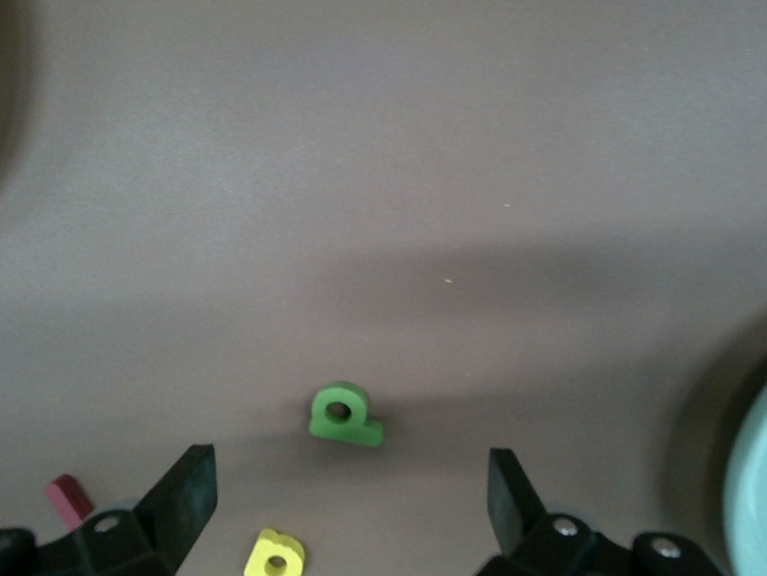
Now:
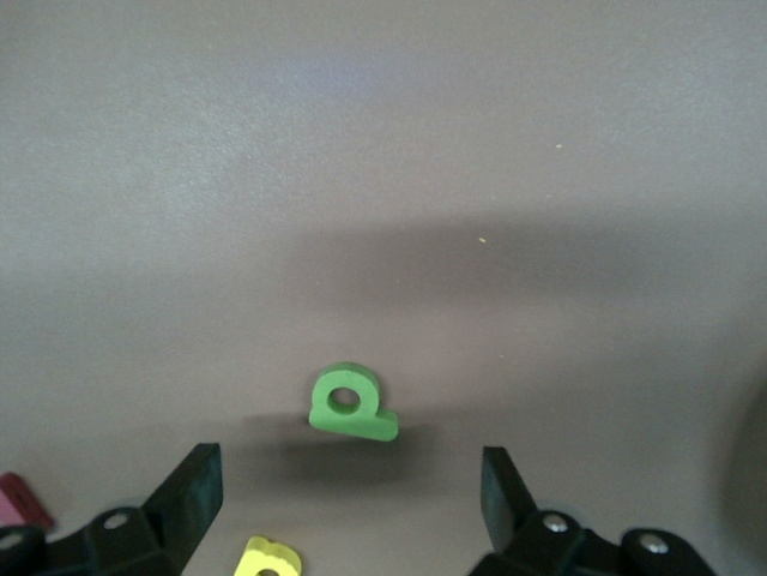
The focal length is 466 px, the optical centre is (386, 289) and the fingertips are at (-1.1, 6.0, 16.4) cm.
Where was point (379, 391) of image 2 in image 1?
[367, 405]
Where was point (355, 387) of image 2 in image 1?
[346, 401]
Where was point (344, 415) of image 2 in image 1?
[338, 425]
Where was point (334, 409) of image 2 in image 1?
[330, 420]
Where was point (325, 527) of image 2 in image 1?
[324, 520]
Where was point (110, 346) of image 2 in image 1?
[147, 369]
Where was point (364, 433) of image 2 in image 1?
[355, 439]
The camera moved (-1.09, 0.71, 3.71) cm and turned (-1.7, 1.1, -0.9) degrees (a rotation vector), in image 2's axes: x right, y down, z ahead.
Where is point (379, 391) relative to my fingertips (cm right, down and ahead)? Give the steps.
Match in image 1: (367, 405)
Lens distortion: small
With the camera's turn undone = (367, 405) rotated by (1.7, -1.1, 0.9) degrees = (356, 390)
Disparity in x = 356 - 379 = -23 px
Pixels from centre = 356 - 386 = -30 px
Depth = (focal length * move right - pixels from centre * move ahead) / disparity = (466 * (-1.09) - (-30) * 3.71) / (-23) = (-507.94 - (-111.3)) / (-23) = -396.64 / (-23) = 17.2 cm
Right of the camera = (x - centre x) * depth / focal length = (379 - 386) * 17.2 / 466 = -0.3 cm
Down from the camera = (y - centre y) * depth / focal length = (391 - 289) * 17.2 / 466 = 3.8 cm
From the fingertips = (right, down, depth) - fingertips = (-0.3, 3.8, 17.2) - (-1.1, 6.0, 16.4) = (0.8, -2.2, 0.8) cm
Would closing now pinch that exact spot? no
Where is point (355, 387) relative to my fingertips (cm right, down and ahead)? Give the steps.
Match in image 1: (346, 401)
Lens distortion: small
With the camera's turn undone = (346, 401) rotated by (1.7, -1.1, 0.9) degrees = (336, 386)
Disparity in x = 336 - 355 = -19 px
Pixels from centre = 336 - 386 = -50 px
Depth = (focal length * move right - pixels from centre * move ahead) / disparity = (466 * (-1.09) - (-50) * 3.71) / (-19) = (-507.94 - (-185.5)) / (-19) = -322.44 / (-19) = 17.0 cm
Right of the camera = (x - centre x) * depth / focal length = (355 - 386) * 17.0 / 466 = -1.1 cm
Down from the camera = (y - centre y) * depth / focal length = (387 - 289) * 17.0 / 466 = 3.6 cm
From the fingertips = (right, down, depth) - fingertips = (-1.1, 3.6, 17.0) - (-1.1, 6.0, 16.4) = (0.0, -2.4, 0.6) cm
Would closing now pinch that exact spot? no
